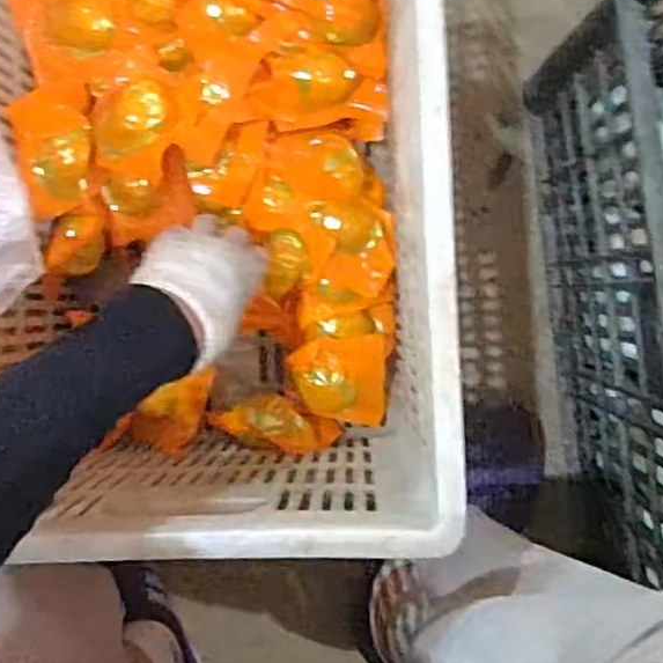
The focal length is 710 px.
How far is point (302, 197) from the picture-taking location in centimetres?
58.2

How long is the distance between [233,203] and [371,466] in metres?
0.239

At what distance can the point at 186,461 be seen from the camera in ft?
1.802

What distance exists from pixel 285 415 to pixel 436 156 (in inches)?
11.35

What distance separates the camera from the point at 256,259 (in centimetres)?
51.9

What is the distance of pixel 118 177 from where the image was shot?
1.798 feet

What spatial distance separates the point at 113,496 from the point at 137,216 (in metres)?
0.223

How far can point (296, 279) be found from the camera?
587 millimetres

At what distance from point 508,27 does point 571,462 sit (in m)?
0.386

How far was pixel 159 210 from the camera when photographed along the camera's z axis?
564 mm

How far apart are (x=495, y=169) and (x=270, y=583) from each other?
1.373ft

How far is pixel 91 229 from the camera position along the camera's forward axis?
57.1 centimetres

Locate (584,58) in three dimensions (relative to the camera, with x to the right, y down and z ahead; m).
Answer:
(0.176, -0.191, 0.488)

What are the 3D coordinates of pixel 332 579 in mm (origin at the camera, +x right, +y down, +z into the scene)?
(-1, 219, 668)

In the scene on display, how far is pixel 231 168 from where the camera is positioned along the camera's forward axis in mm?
571

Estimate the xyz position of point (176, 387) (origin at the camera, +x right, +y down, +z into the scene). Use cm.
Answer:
(-13.1, 4.5, 59.9)

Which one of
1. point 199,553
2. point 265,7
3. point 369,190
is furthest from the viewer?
point 369,190

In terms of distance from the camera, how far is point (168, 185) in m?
0.560

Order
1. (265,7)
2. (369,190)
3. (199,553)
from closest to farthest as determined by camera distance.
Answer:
(199,553) → (265,7) → (369,190)

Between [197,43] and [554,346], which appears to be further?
[554,346]

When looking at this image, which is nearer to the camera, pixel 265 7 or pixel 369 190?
pixel 265 7

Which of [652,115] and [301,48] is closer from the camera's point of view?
[652,115]

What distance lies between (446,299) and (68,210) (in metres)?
0.340
